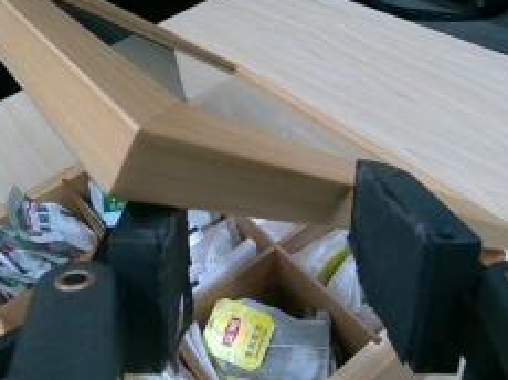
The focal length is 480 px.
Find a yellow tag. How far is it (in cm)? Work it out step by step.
Location: (241, 325)
Edges: (209, 322), (267, 345)
Apparent span = √((267 - 209)² + (345 - 322)²) = 62 px
Real span ≈ 3.0 cm
Depth = focal length × real span / apparent span = 480 × 3.0 / 62 = 23.2 cm
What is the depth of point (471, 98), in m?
0.429
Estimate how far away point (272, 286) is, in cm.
26.8
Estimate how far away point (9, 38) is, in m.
0.120
